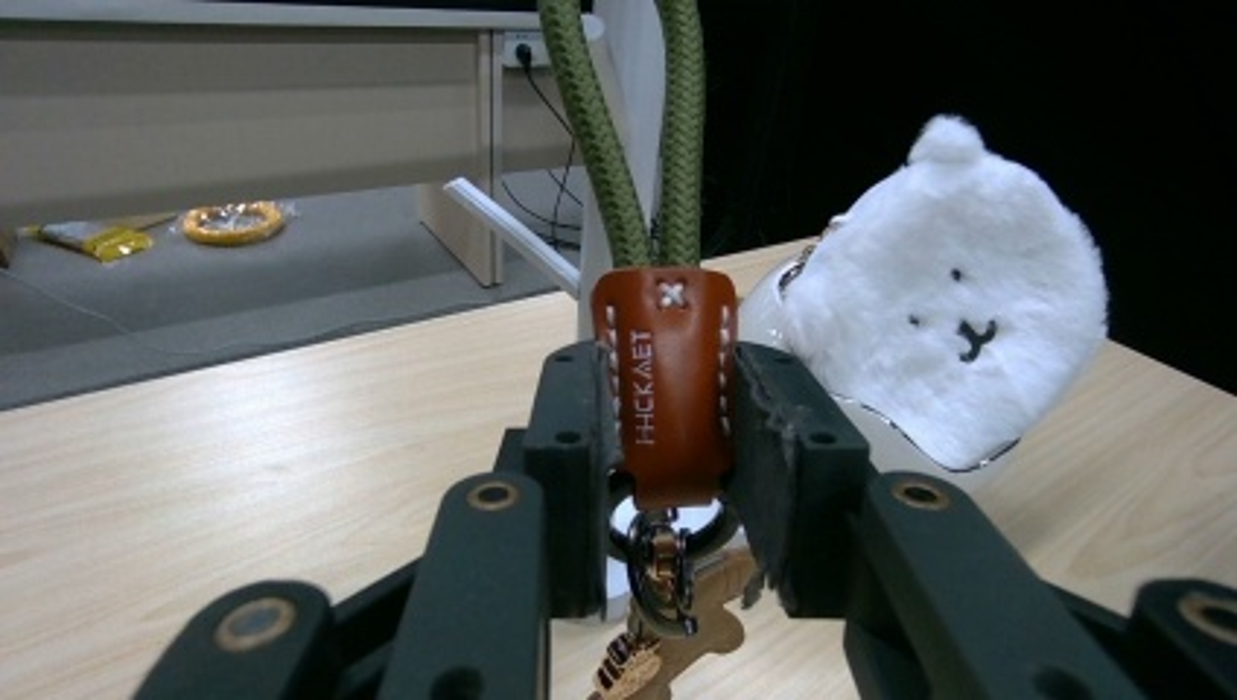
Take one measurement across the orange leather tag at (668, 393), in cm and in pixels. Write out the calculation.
Real size: about 3.6 cm
Opposite edges: (661, 269), (676, 505)
Apparent size = sqrt((676 - 661)^2 + (505 - 269)^2) = 236 px
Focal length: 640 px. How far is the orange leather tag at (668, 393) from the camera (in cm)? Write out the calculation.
Depth = focal length * real size / apparent size = 640 * 3.6 / 236 = 9.8 cm
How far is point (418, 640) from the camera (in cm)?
5.0
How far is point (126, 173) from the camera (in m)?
1.243
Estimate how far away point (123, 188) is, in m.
1.253
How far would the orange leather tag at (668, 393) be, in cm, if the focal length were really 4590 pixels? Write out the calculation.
Depth = focal length * real size / apparent size = 4590 * 3.6 / 236 = 70.0 cm
